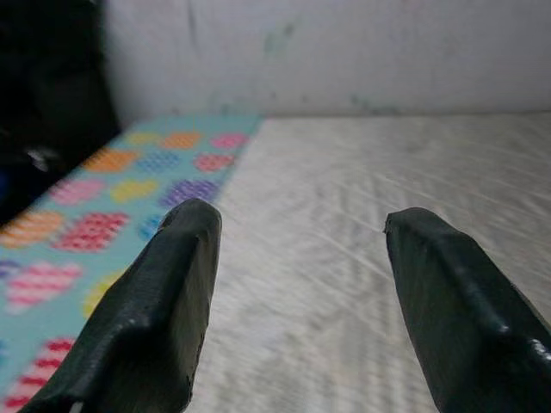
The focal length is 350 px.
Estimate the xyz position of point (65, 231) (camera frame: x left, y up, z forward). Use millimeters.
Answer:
(473, -63, 803)

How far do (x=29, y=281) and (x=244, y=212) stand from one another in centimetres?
44.4

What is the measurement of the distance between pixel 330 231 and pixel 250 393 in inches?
14.49

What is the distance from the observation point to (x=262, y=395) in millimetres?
460

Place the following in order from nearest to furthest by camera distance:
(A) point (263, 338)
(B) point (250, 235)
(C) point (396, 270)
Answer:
(C) point (396, 270), (A) point (263, 338), (B) point (250, 235)

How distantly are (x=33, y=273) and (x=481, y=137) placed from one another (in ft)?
4.053

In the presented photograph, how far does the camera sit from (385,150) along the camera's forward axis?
1.048 meters

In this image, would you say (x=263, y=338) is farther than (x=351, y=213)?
No

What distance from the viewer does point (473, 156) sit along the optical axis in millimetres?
977

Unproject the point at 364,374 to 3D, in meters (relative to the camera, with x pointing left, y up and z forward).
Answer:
(-0.123, -0.229, 0.470)

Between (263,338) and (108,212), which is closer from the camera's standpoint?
(263,338)

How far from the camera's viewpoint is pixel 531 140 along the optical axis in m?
1.036

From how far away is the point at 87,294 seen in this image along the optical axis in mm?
635

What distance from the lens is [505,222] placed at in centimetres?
72.6

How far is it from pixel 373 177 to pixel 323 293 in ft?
1.393

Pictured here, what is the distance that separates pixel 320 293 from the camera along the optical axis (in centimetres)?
59.7

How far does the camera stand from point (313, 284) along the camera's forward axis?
0.617 metres

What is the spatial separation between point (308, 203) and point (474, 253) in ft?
2.509

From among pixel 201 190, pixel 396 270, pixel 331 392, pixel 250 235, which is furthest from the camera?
pixel 201 190

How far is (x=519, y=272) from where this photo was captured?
1.989 feet

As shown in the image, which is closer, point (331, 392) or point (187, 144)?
point (331, 392)

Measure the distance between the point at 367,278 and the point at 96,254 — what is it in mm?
543

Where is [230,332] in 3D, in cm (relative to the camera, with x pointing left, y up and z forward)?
(6.7, -19.9, 54.7)
